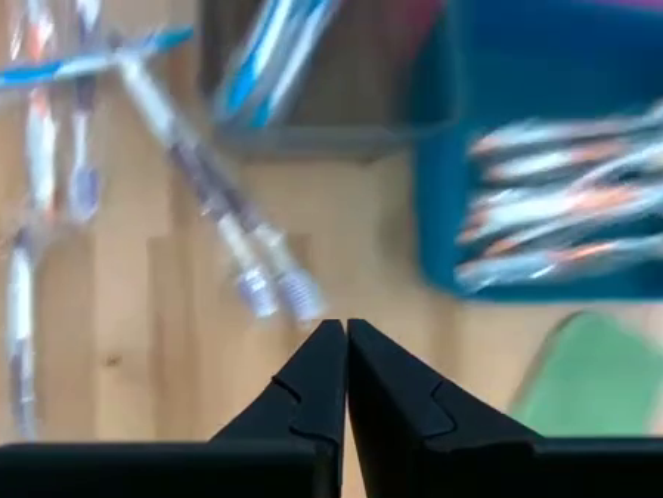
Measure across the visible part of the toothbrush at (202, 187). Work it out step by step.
Actual size ≈ 16.9 cm
Edges: (131, 58), (272, 312)
Size in pixels = √((272 − 131)² + (312 − 58)²) = 291 px
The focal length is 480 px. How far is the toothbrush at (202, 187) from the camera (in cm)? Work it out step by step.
Depth = focal length × actual size ÷ size in pixels = 480 × 16.9 ÷ 291 = 27.9 cm
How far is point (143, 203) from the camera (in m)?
0.29
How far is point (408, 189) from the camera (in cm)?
32.4
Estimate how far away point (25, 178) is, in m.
0.28
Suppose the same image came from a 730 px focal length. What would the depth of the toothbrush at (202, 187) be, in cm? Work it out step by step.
Depth = focal length × actual size ÷ size in pixels = 730 × 16.9 ÷ 291 = 42.4 cm
